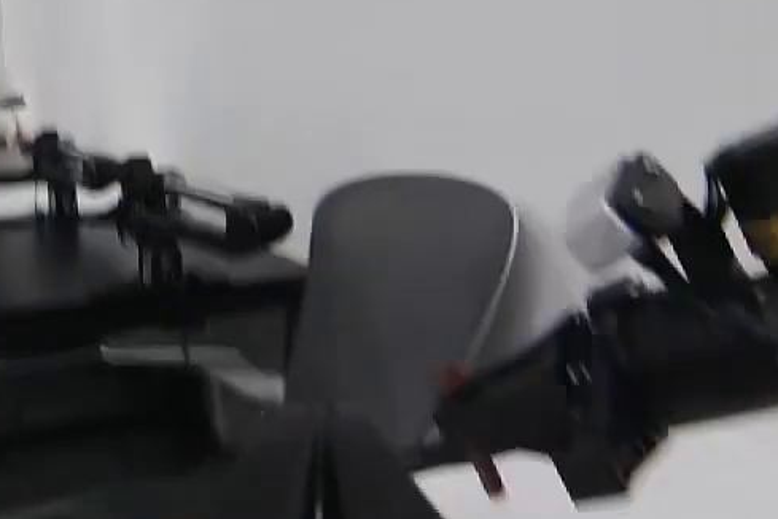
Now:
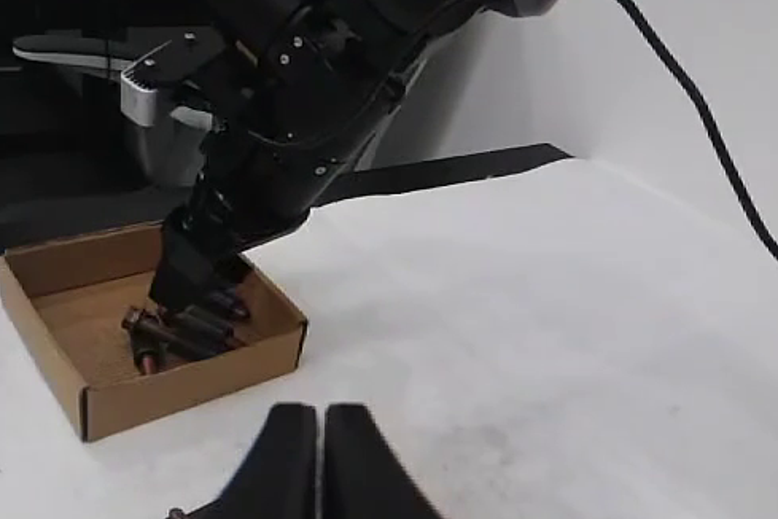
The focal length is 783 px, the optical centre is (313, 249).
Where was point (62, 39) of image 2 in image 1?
[143, 339]
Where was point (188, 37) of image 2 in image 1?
moved
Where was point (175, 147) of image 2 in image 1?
[248, 425]
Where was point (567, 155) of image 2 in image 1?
hidden
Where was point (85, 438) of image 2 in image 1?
out of view
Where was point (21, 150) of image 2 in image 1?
[101, 436]
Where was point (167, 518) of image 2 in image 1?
out of view
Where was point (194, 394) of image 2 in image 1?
out of view
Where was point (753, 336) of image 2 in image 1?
out of view
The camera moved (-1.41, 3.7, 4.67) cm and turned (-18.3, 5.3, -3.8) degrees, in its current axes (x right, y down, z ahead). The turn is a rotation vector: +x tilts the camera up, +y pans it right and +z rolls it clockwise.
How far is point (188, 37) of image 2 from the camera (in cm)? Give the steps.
Same point in image 1: it moved, so can't triangulate
Depth: about 40.5 cm
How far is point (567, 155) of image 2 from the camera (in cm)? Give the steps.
Same point in image 1: hidden, so can't triangulate
Depth: about 94.1 cm
